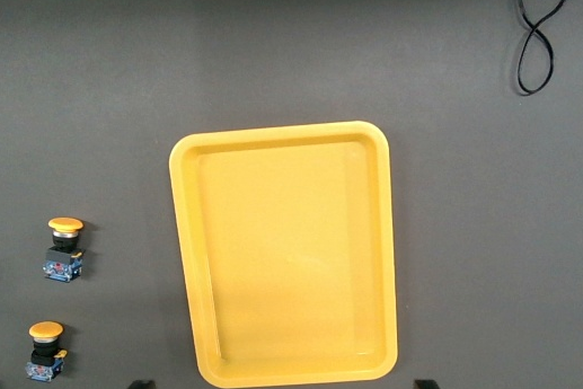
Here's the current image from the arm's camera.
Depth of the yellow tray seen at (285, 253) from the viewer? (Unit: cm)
Roughly 57.3 cm.
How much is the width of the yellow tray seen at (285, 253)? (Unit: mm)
Roughly 266 mm.
